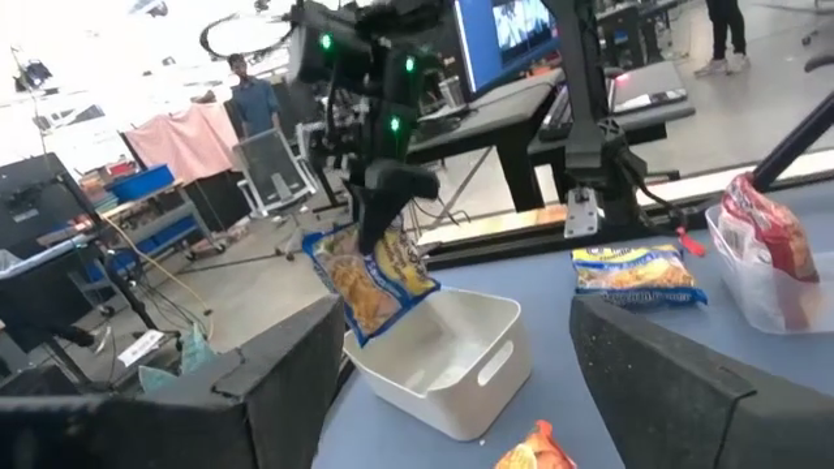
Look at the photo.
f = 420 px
In a top-to-bottom list of what's in the photo, would the orange Maruchan packet @ (545, 450) be placed after the yellow-and-blue soy sauce packet @ (641, 278)?
Yes
After applying np.flipud to the image, which would appear lower, the orange Maruchan packet @ (545, 450) or the yellow-and-blue soy sauce packet @ (641, 278)?
The yellow-and-blue soy sauce packet
